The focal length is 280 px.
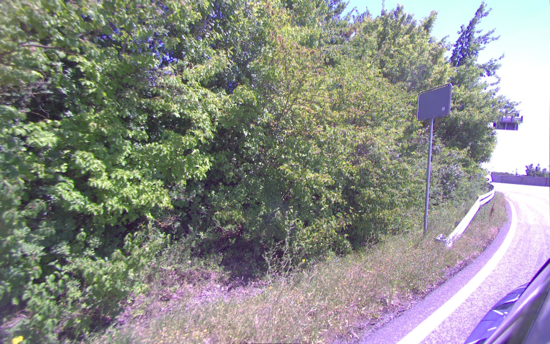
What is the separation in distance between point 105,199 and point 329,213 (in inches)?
216

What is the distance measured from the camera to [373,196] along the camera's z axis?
5.44 metres

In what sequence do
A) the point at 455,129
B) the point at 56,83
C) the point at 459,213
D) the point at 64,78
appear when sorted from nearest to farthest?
the point at 56,83 → the point at 64,78 → the point at 459,213 → the point at 455,129

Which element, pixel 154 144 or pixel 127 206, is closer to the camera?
pixel 127 206

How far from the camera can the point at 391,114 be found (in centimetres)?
703

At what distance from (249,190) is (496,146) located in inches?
585

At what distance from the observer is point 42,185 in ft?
11.0

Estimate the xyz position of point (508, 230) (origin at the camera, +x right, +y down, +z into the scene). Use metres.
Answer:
(6.13, 1.54, 7.35)

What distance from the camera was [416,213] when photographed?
27.1 feet

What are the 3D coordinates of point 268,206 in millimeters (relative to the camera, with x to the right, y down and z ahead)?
(-56, 653, 5129)

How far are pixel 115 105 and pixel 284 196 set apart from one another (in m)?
3.28

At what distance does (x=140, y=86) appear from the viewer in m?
3.69

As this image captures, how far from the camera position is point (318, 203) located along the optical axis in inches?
228

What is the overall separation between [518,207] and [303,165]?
12834mm

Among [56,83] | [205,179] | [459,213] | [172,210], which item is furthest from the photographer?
[459,213]

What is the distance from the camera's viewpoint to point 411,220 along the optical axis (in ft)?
28.2

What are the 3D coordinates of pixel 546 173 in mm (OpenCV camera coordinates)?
(41277, 692, 42711)

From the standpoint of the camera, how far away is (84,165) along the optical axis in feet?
10.0

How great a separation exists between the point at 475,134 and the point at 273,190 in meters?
13.6

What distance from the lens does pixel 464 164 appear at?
11.9 metres

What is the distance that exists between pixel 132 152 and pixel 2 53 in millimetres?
1490

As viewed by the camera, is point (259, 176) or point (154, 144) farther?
point (259, 176)

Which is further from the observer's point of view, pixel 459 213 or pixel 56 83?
pixel 459 213
